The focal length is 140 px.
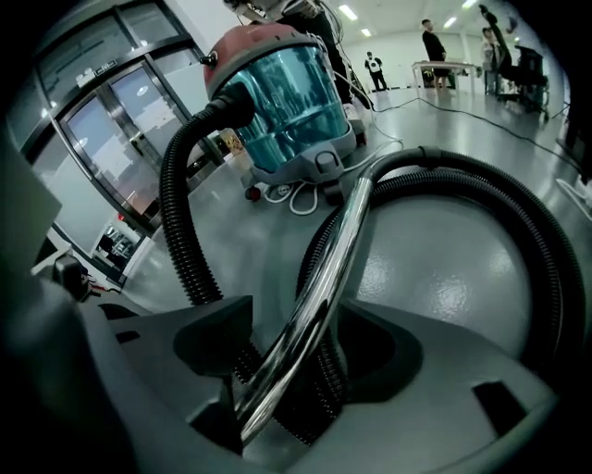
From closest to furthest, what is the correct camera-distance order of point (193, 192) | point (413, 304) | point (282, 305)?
point (413, 304)
point (282, 305)
point (193, 192)

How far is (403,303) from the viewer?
0.137m

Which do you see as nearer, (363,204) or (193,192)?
(363,204)

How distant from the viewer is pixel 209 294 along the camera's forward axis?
0.143 metres

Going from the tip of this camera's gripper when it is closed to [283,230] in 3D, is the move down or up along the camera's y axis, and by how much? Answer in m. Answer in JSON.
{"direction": "up", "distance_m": 0.058}

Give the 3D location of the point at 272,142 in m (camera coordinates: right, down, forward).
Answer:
(-0.044, -0.203, 0.283)

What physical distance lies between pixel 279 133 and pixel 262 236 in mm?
244

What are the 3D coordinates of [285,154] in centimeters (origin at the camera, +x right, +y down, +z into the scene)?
(-1.5, -18.4, 30.4)

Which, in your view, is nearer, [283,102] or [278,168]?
[283,102]

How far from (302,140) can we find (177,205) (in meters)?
0.277

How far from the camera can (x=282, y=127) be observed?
0.844ft

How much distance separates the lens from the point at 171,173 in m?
0.159

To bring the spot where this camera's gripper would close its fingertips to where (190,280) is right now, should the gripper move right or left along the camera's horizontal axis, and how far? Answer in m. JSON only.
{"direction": "left", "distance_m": 0.112}

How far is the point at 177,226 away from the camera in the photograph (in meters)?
0.149

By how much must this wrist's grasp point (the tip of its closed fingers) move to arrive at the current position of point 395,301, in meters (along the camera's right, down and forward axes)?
(0.138, 0.035, 0.037)

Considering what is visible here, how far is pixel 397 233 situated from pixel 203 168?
271.9 cm

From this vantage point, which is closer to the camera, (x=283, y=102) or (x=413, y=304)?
(x=413, y=304)

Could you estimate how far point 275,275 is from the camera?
0.837 feet

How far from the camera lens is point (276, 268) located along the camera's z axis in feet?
0.871

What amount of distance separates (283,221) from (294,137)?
0.654ft

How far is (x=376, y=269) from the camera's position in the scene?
0.592 feet

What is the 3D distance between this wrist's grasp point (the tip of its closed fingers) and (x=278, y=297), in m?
0.130

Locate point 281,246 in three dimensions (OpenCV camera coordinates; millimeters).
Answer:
(-22, 30, 295)

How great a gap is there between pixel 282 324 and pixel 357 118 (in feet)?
1.931

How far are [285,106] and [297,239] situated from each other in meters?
0.277

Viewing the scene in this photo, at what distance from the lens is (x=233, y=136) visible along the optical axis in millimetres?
1872

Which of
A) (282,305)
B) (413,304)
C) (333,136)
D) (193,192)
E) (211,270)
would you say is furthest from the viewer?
(193,192)
